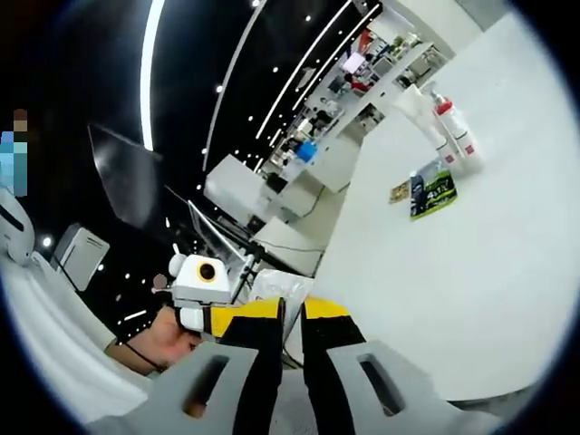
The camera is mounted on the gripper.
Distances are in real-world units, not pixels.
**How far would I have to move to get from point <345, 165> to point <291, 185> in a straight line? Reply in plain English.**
The 3D distance between point <345, 165> and point <291, 185> comes to 1.307m.

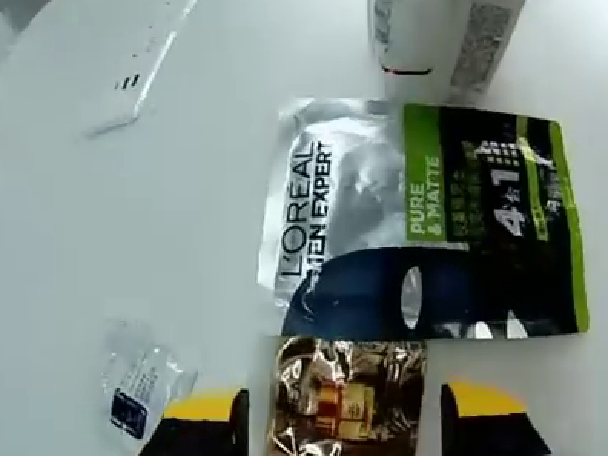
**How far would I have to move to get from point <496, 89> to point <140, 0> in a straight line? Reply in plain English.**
The 3D distance between point <496, 89> and point <140, 0> comes to 0.374m.

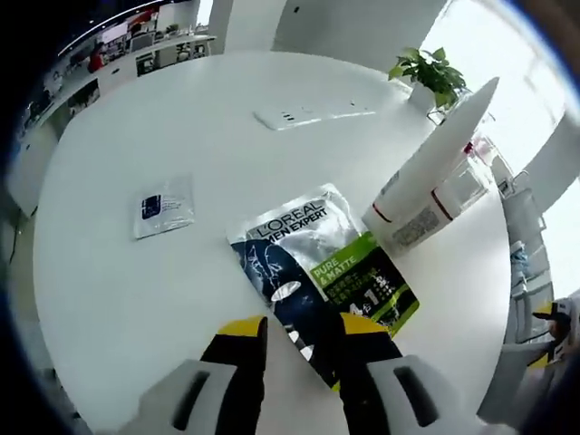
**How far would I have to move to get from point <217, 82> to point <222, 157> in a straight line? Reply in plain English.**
The 3D distance between point <217, 82> and point <222, 157> comes to 0.262m.

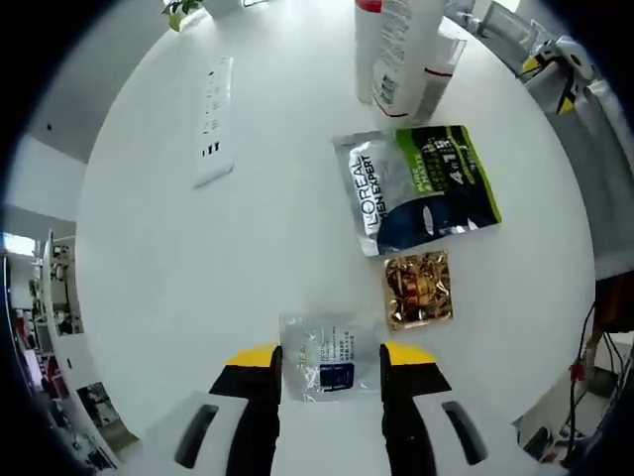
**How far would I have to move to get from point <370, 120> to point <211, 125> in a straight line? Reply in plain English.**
The 3D distance between point <370, 120> and point <211, 125> comes to 0.197m.

